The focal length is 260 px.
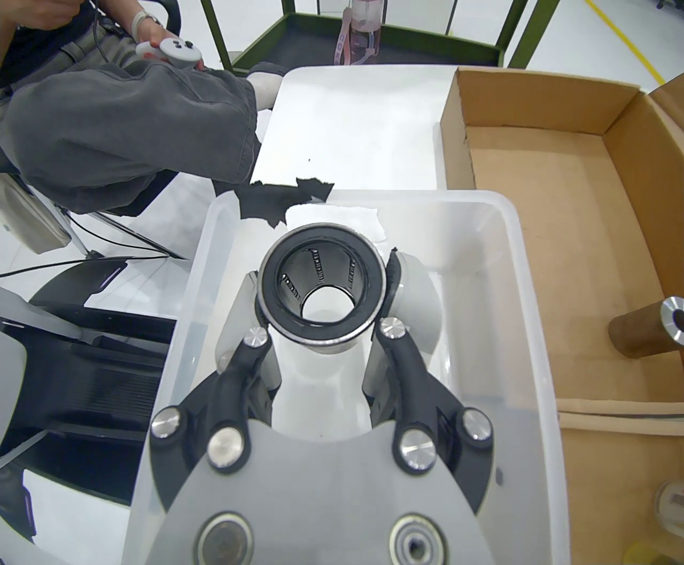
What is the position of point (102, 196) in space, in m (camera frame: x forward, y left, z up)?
(0.346, 0.325, 0.102)

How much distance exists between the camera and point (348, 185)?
0.295 metres

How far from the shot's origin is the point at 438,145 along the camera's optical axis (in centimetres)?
30.9

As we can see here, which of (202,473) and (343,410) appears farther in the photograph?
(343,410)

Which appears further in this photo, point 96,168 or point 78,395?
point 78,395

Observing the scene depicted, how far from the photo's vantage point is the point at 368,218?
0.181m

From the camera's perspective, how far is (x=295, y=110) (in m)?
0.357

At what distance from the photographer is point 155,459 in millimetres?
60

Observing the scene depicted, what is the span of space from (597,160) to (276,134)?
1.309 feet

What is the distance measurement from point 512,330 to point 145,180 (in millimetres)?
514

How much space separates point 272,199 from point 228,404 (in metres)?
0.136

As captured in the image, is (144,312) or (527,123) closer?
(527,123)

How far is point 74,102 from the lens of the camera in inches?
9.05

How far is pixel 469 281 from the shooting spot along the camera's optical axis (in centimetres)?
19.3

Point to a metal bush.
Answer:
(648, 328)

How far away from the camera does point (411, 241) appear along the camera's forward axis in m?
0.205

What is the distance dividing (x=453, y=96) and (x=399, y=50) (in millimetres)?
614

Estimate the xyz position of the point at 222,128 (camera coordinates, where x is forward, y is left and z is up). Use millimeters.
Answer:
(373, 165, 208)

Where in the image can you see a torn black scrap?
(279,199)
